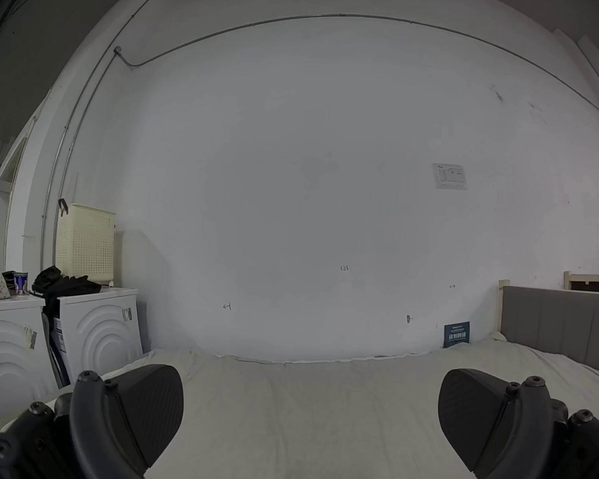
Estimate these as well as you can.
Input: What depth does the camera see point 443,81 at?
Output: 1.21 m
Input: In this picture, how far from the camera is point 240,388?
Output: 0.72 m
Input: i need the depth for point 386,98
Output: 1.23 m
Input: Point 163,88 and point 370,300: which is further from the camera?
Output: point 163,88
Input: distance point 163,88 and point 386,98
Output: 1.78 m
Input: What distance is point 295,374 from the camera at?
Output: 0.86 m
